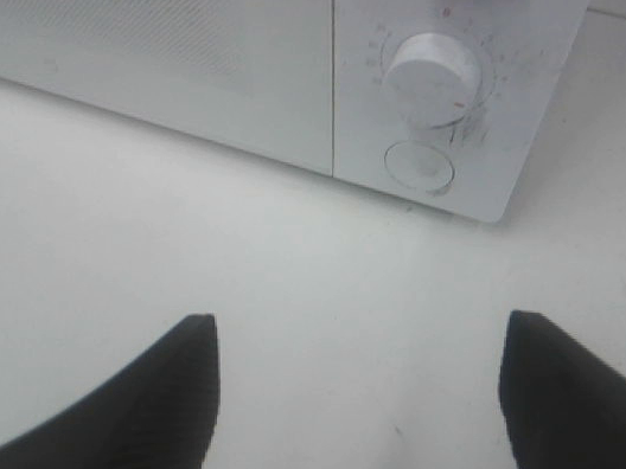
How far would the fingers have to move in a straight line to touch the button near (419, 165)?
A. 39.7cm
B. 18.5cm
B. 18.5cm
